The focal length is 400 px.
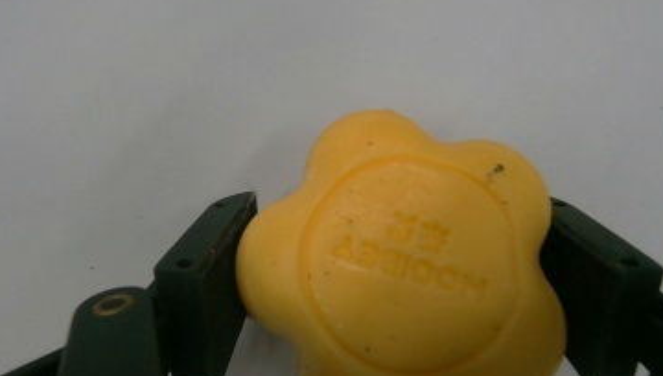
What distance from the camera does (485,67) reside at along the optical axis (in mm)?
120

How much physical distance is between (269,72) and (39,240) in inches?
3.14

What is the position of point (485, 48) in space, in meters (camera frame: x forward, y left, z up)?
(0.122, -0.047, 0.043)

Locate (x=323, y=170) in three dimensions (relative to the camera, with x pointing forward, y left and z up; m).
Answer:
(0.072, 0.001, 0.003)

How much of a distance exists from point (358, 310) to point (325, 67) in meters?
0.081

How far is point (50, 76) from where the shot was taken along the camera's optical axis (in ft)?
0.407

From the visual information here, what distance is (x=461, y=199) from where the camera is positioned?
66mm

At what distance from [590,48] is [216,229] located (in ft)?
0.401

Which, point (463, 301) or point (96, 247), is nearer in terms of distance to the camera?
point (463, 301)

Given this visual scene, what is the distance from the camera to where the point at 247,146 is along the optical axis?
0.116m

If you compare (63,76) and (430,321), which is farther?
(63,76)

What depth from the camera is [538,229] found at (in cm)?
7.1

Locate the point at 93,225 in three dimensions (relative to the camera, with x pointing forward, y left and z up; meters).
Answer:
(0.112, 0.066, -0.011)

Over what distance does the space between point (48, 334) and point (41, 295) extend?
0.034 ft

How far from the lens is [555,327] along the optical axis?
6.7 cm

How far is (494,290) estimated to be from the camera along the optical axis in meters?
0.063

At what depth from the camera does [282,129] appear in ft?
0.384

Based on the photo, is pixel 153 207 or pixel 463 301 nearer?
pixel 463 301

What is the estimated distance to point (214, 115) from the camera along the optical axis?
11.9 cm

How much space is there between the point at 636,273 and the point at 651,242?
5.8 cm
